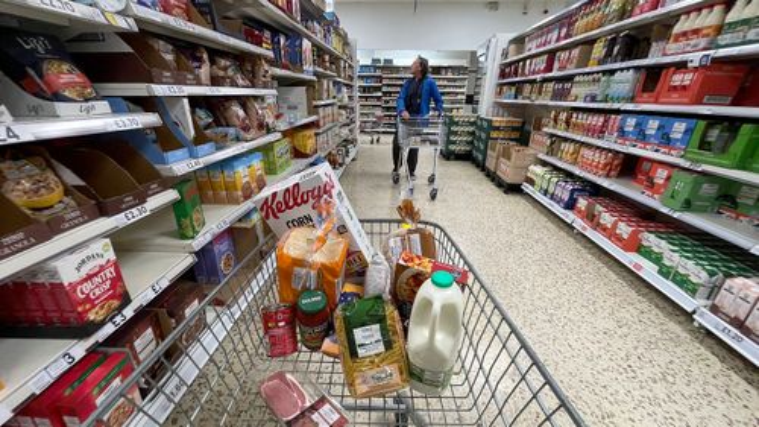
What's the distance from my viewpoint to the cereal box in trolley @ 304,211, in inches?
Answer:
33.8in.
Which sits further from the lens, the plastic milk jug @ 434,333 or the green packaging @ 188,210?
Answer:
The green packaging.
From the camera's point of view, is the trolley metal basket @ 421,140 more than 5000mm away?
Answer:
No.
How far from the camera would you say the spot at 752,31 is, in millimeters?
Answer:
1549mm.
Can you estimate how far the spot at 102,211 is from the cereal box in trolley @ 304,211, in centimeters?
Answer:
59.2cm.
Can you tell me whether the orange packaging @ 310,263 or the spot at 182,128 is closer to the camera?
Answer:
The orange packaging @ 310,263.
